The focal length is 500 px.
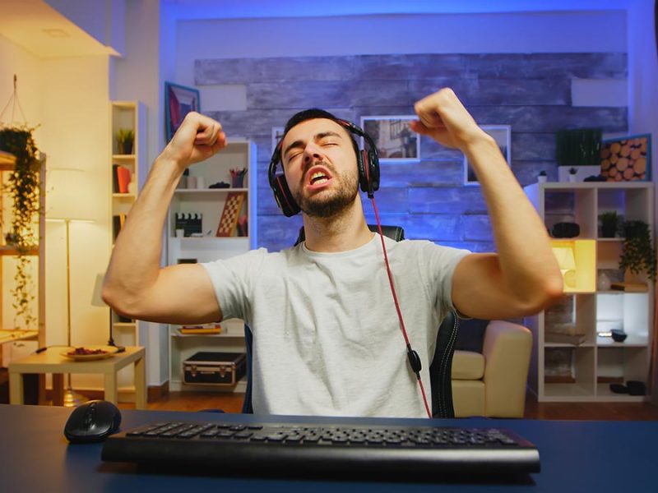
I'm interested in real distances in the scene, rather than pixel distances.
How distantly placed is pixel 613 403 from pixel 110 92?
464 centimetres

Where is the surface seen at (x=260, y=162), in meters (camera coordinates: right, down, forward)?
(-0.62, -0.76, 4.46)

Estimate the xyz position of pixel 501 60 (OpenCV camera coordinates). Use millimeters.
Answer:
(1496, -1617, 4309)

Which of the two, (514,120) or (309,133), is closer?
(309,133)

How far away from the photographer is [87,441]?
0.66 meters

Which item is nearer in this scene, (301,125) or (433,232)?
(301,125)

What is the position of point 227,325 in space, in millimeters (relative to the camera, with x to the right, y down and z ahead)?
(-858, 671, 4195)

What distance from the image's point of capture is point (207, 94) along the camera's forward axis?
4496 mm

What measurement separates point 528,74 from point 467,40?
0.60 m

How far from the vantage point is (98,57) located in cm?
396

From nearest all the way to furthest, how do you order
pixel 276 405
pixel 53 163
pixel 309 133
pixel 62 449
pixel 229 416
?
pixel 62 449, pixel 229 416, pixel 276 405, pixel 309 133, pixel 53 163

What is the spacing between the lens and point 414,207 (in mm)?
4355

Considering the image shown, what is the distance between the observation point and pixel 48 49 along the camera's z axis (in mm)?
3840

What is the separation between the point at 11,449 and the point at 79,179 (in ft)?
10.7

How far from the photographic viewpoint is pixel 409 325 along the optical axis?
116 centimetres

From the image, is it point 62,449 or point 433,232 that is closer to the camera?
point 62,449

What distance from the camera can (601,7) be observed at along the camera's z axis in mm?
4199

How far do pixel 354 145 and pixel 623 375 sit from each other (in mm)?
3989

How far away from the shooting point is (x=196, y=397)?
13.0ft

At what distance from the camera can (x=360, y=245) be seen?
51.3 inches

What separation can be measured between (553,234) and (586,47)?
1.69m

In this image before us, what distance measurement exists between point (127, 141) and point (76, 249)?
3.16 feet

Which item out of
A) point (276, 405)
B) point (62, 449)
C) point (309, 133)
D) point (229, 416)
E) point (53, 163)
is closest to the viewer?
point (62, 449)
